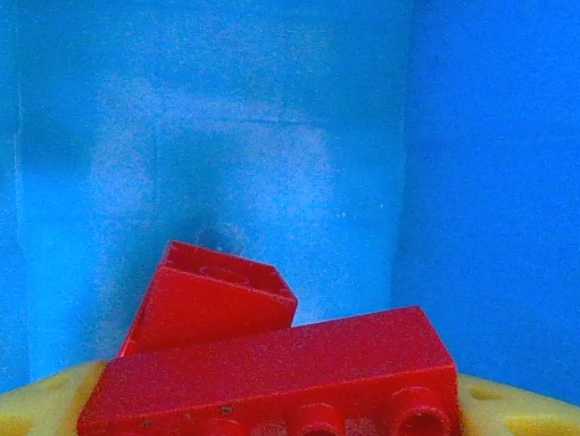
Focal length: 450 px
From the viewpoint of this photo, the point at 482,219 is 12 centimeters away.
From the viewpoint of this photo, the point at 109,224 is 14 centimeters away.
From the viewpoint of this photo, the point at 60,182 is 14 centimeters away.
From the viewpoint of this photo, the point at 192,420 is 7 centimeters away.
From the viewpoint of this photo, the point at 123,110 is 14 centimeters away.
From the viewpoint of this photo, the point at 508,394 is 8 centimeters away.
